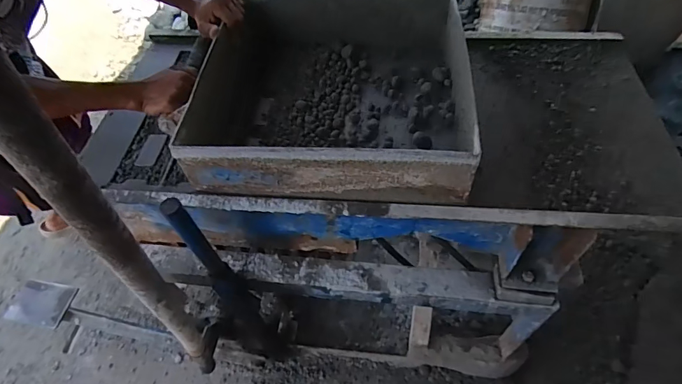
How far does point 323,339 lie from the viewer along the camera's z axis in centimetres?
136.3

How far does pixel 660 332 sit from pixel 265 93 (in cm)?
127.4

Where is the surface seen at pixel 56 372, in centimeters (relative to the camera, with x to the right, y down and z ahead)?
(-96.4, 61.1, 140.5)

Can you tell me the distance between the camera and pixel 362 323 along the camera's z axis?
4.573 feet

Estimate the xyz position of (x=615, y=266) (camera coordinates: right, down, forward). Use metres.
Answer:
(0.991, 0.267, 1.457)

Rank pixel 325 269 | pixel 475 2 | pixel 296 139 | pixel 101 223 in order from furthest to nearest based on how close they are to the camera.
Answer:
pixel 475 2, pixel 325 269, pixel 296 139, pixel 101 223

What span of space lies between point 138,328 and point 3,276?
0.902 metres

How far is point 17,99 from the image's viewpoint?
266mm

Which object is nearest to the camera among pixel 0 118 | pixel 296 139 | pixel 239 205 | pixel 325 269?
pixel 0 118

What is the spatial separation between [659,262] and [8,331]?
7.660ft

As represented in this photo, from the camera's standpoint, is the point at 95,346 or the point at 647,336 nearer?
the point at 647,336

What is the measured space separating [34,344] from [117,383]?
36.6cm

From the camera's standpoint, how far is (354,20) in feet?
2.984

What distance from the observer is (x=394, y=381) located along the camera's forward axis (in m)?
1.288

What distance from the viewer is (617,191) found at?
0.656 meters

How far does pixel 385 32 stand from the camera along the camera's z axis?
0.909 metres

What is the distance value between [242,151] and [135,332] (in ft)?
2.825

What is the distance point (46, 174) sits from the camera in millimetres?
319

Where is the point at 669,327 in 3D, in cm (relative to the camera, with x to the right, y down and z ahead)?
(92.5, 37.8, 114.1)

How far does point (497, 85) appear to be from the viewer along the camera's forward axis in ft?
2.711

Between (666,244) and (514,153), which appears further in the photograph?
(666,244)

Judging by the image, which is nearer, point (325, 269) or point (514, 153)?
point (514, 153)

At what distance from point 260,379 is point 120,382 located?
1.544 ft
